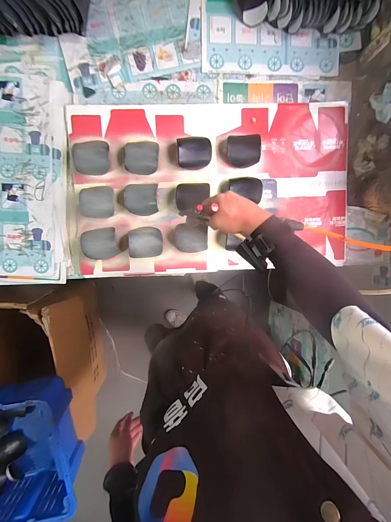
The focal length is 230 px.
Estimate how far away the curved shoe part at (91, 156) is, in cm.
62.2
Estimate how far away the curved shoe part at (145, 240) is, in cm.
64.1
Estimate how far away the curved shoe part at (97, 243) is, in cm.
63.7
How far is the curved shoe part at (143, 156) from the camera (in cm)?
63.2
